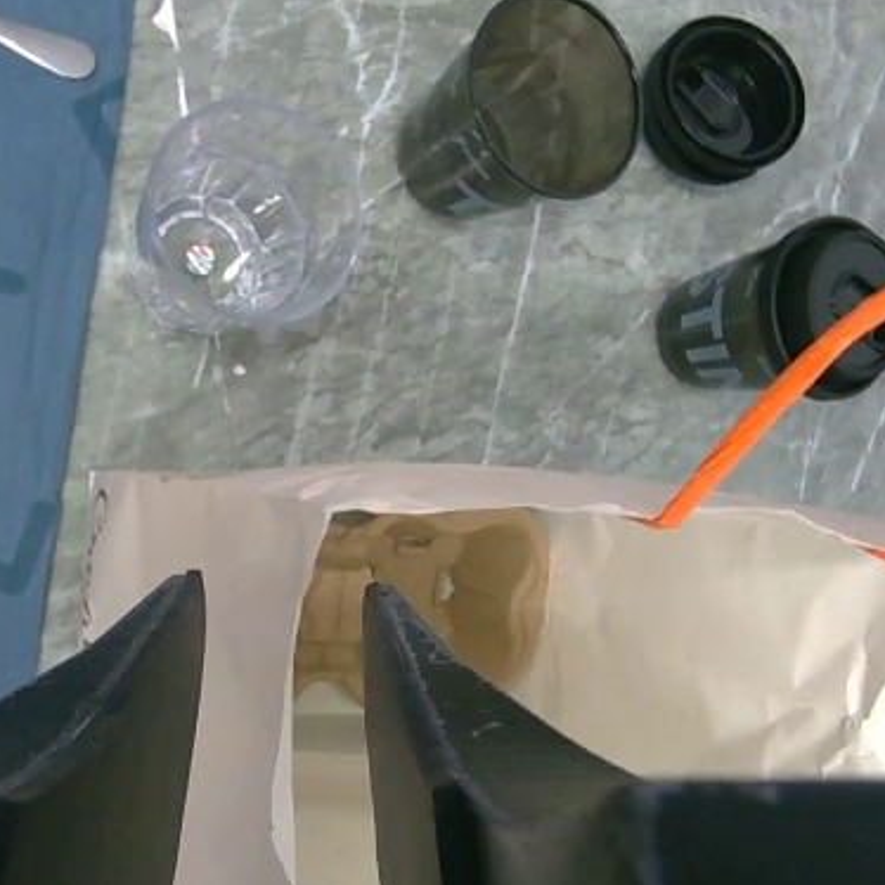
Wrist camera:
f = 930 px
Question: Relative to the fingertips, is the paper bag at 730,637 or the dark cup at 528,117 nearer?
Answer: The paper bag sits closer.

